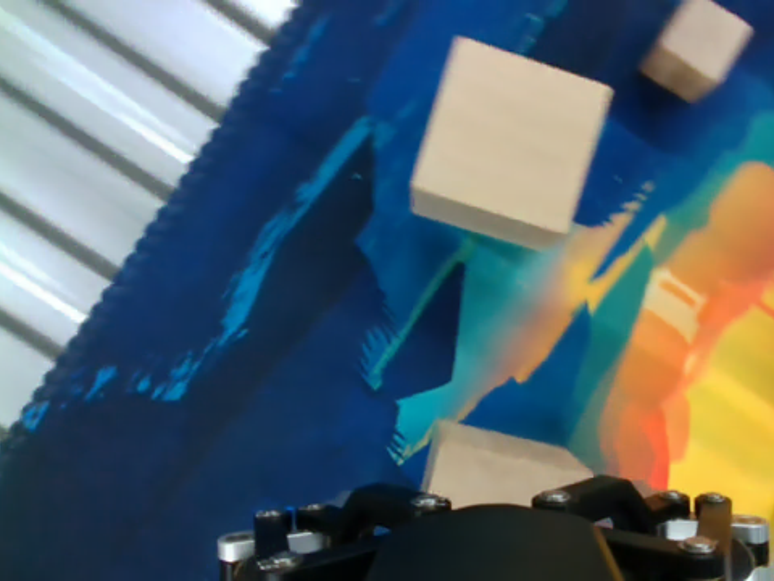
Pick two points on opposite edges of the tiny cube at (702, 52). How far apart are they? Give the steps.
Real size ≈ 3.2 cm
Opposite edges: (665, 29), (729, 70)
Size in the image = √((729 − 665)² + (70 − 29)²) = 76 px
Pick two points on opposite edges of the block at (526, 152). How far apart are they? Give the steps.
Real size ≈ 6.1 cm
Opposite edges: (430, 123), (587, 171)
Size in the image = √((587 − 430)² + (171 − 123)²) = 164 px
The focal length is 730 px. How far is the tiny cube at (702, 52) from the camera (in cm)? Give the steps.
Depth = focal length × real size / size in the image = 730 × 3.2 / 76 = 30.7 cm
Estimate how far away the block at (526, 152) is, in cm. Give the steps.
Depth = focal length × real size / size in the image = 730 × 6.1 / 164 = 27.2 cm
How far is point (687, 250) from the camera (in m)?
0.338
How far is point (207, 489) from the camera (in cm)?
31.2
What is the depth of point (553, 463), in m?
0.277
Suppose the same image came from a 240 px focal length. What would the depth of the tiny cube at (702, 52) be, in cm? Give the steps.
Depth = focal length × real size / size in the image = 240 × 3.2 / 76 = 10.1 cm
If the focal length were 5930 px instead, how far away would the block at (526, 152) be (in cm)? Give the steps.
Depth = focal length × real size / size in the image = 5930 × 6.1 / 164 = 220.6 cm
